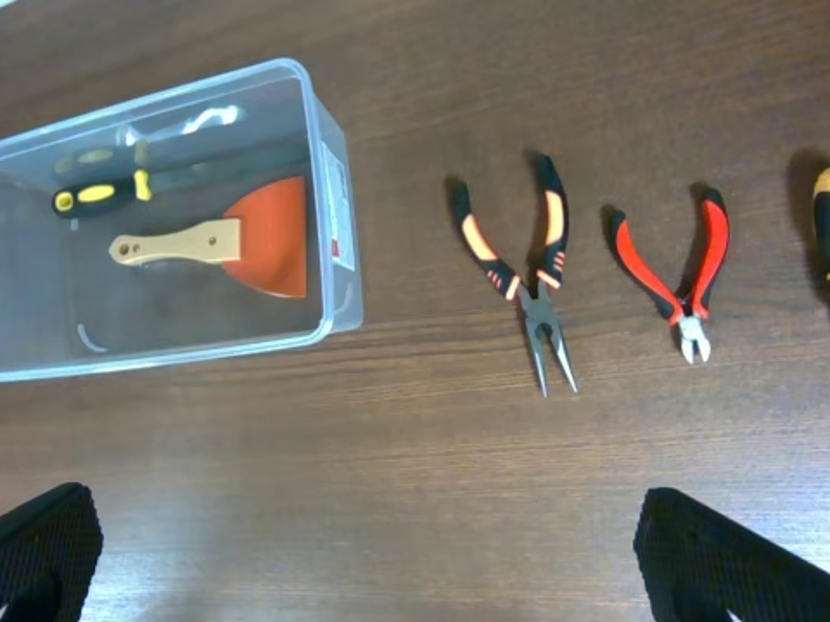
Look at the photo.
Question: From the viewpoint of someone standing in front of the camera but facing toward the lens, on which side, left or right, does the red-and-black handle at pixel (x=500, y=273) sit relative to the tan handle at pixel (x=208, y=242)?
Answer: left

Question: To bring the red-and-black handle at pixel (x=500, y=273) into the middle of the view after focusing on the tan handle at pixel (x=208, y=242), should I tell the operator to pan left or right?
Answer: right

